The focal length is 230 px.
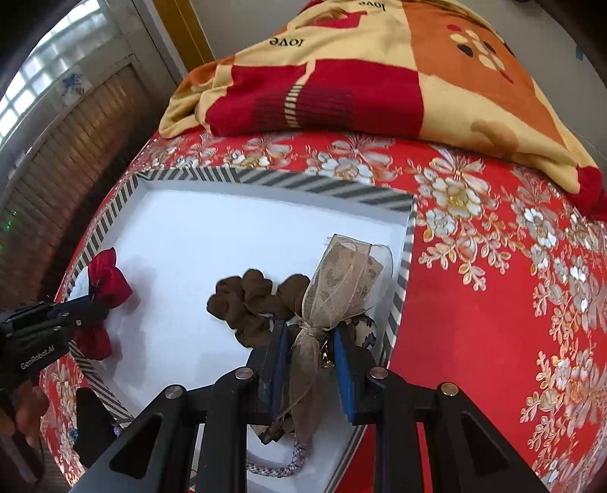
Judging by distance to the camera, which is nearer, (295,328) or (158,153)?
(295,328)

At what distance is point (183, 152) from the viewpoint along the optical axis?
287 millimetres

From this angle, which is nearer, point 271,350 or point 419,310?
point 271,350

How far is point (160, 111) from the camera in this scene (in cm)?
43.9

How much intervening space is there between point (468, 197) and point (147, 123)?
0.698 m

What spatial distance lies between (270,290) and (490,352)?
0.162 m

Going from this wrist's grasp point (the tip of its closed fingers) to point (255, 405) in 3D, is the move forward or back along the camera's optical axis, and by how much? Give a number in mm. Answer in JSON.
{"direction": "back", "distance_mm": 64}

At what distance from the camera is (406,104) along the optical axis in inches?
6.94

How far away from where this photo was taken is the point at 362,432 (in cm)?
8.9

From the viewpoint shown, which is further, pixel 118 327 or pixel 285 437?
pixel 118 327

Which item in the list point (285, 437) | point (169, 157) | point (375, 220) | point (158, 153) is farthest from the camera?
point (158, 153)

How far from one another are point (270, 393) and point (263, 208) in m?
0.162

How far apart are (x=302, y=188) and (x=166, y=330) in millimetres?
162

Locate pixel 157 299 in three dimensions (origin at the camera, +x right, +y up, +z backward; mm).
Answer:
(-135, -28, -181)

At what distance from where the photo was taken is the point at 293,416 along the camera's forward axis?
0.310 ft

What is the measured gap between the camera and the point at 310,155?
0.223 meters

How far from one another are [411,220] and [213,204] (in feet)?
0.590

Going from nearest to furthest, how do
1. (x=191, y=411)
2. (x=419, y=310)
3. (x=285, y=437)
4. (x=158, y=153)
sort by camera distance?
(x=191, y=411) → (x=285, y=437) → (x=419, y=310) → (x=158, y=153)

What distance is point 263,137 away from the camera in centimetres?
25.5

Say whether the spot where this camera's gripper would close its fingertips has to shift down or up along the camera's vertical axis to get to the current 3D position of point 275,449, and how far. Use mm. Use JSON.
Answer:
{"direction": "down", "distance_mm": 80}

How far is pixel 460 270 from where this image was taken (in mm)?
147

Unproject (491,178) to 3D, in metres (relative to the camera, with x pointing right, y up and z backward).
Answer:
(0.197, 0.095, -0.175)

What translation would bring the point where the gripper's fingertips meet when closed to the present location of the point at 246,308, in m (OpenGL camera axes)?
(-0.038, 0.012, -0.011)

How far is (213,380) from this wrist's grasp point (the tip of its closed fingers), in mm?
80

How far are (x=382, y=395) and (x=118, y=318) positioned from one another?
0.813 ft

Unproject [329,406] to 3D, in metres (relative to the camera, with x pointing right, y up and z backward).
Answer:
(0.015, -0.084, -0.125)

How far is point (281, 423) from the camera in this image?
0.099 m
